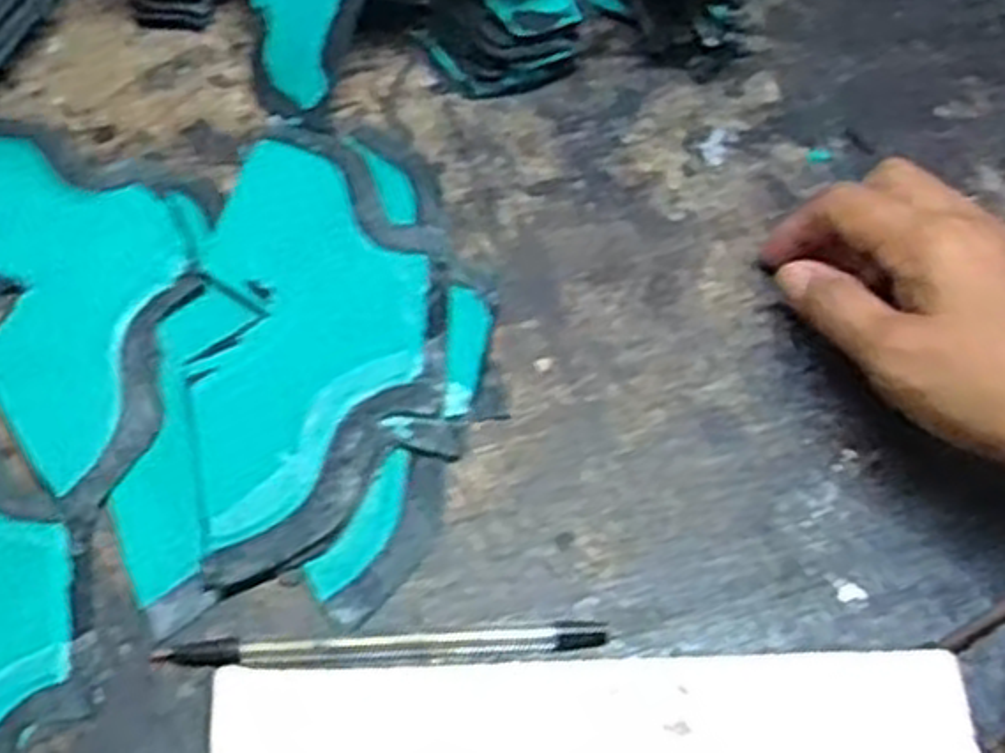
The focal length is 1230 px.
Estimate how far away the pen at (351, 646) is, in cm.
39.2
